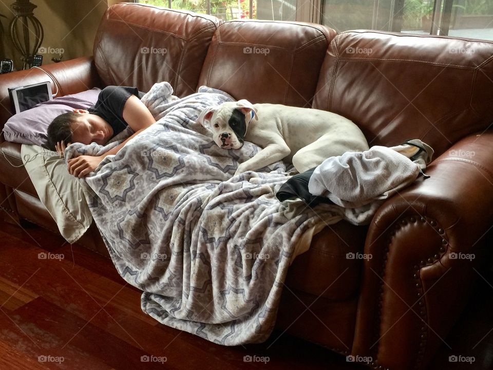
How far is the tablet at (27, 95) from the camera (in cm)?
239.1
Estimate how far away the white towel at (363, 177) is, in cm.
143.4
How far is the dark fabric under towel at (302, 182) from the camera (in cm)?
150.0
